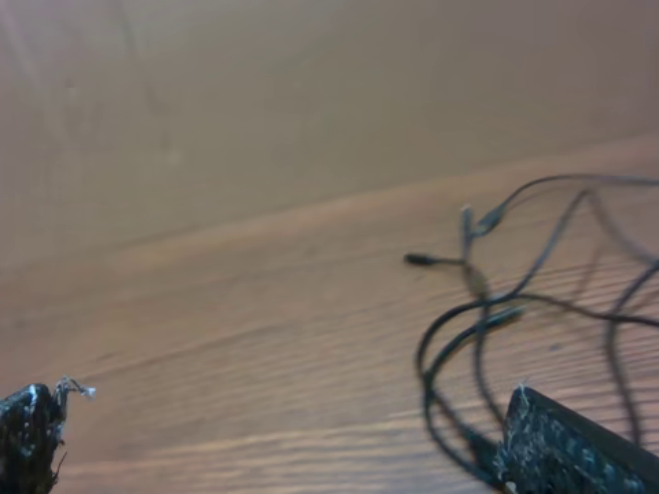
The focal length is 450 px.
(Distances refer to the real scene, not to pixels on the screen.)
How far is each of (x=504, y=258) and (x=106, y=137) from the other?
1.658 feet

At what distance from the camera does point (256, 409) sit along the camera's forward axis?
323 millimetres

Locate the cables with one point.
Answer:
(471, 228)

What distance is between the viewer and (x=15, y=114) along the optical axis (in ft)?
1.793

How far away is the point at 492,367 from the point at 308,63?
40.8cm

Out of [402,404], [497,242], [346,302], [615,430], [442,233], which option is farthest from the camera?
[442,233]

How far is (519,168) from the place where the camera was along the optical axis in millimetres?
590

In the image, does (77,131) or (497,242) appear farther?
(77,131)

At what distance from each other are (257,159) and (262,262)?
0.162 metres

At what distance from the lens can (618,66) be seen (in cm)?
57.4

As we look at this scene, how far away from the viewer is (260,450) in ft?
0.957

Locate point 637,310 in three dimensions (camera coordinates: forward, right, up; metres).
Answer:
(0.340, 0.221, -0.046)

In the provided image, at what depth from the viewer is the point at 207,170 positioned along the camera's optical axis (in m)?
0.599

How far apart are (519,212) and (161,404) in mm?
402

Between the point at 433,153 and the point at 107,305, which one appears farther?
the point at 433,153

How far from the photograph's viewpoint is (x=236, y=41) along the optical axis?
52.9 centimetres

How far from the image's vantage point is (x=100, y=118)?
21.95 inches

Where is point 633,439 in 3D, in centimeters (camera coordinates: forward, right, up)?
(25.8, 16.6, -10.6)
